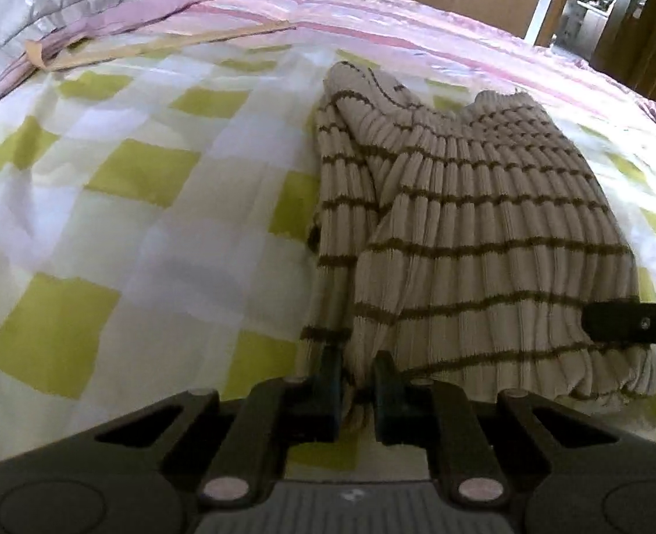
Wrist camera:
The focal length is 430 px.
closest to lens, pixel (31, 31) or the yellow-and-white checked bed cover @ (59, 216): The yellow-and-white checked bed cover @ (59, 216)
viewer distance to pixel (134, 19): 476 mm
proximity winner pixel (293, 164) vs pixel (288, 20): Pixel (293, 164)
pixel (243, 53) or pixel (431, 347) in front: Pixel (431, 347)
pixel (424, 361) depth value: 155 mm
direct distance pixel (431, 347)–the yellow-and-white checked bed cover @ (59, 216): 198 mm
